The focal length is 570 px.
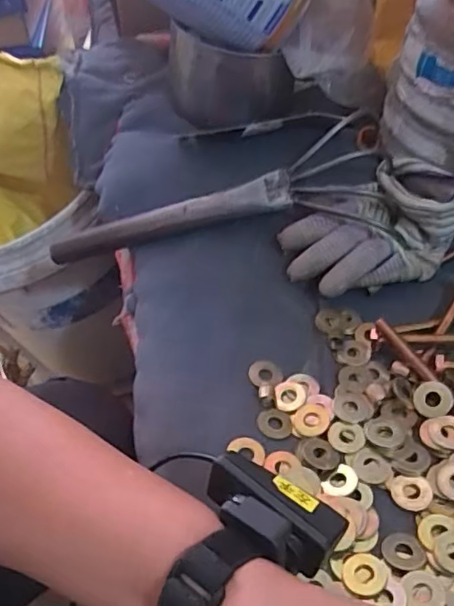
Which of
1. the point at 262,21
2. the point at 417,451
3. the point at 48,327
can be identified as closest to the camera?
the point at 417,451

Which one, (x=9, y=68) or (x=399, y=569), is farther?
(x=9, y=68)

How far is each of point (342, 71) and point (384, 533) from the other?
1.319 feet

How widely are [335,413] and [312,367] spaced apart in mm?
46

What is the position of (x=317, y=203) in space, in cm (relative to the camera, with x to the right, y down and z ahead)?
(7.4, -7.9, 46.4)

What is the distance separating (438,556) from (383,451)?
0.07 metres

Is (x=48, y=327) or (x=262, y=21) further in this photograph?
(x=48, y=327)

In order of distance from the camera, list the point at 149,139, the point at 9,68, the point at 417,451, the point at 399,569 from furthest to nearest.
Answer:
the point at 9,68, the point at 149,139, the point at 417,451, the point at 399,569

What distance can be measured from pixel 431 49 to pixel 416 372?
0.25 metres

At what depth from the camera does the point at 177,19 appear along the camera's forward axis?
520 millimetres

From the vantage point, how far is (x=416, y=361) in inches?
15.50

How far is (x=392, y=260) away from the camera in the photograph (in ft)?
1.46

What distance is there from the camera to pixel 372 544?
31.6 centimetres

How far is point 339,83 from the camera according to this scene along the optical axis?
539 millimetres

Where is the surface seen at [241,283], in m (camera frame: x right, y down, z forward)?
(0.012, -0.014, 0.453)

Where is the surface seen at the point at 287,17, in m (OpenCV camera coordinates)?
(0.054, -0.248, 0.522)

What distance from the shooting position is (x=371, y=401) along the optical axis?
37.9cm

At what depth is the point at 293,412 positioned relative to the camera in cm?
38.2

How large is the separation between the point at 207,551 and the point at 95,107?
529mm

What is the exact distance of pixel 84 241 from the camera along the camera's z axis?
0.50 meters

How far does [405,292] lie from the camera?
0.46 metres

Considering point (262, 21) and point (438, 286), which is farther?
point (262, 21)
